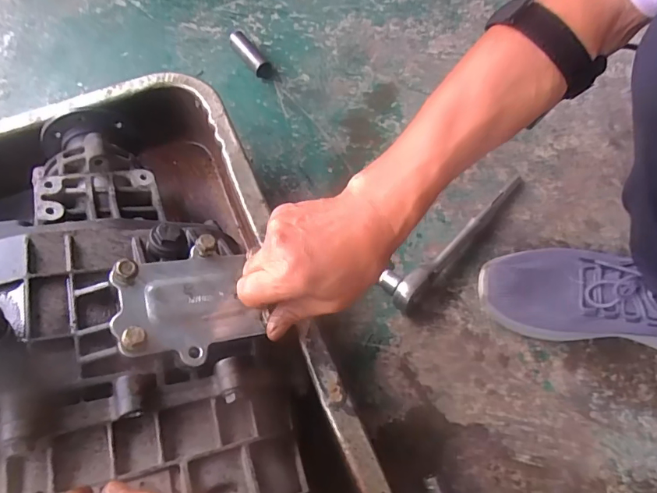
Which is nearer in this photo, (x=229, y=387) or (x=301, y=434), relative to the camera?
(x=229, y=387)

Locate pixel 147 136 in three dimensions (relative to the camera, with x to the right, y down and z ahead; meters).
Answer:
(-0.215, -0.131, 0.520)

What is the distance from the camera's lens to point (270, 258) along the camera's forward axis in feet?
1.008

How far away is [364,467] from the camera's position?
35.7 cm

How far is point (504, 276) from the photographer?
0.499 meters

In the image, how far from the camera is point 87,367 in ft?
1.007

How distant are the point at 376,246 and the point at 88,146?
307 millimetres

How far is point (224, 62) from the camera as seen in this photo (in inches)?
26.22

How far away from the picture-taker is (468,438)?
1.520ft

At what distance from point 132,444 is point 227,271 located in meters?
0.144

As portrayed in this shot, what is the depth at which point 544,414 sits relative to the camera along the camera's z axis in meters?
0.476

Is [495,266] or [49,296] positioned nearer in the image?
[49,296]

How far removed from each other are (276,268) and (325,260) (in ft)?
0.111

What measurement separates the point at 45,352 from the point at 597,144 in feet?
2.232

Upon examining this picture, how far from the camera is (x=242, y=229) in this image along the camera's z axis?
0.546 m

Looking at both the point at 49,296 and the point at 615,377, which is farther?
the point at 615,377

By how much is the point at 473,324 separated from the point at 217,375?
308 mm

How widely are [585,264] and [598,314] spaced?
2.22 inches

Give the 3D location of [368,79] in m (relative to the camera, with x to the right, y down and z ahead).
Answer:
(0.058, -0.247, 0.667)

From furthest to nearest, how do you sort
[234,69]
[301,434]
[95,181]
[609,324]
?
1. [234,69]
2. [609,324]
3. [95,181]
4. [301,434]

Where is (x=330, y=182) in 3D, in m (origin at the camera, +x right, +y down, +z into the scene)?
(0.002, -0.084, 0.595)

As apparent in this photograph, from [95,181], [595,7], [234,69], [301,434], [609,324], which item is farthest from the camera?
[234,69]

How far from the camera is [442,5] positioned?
28.76 inches
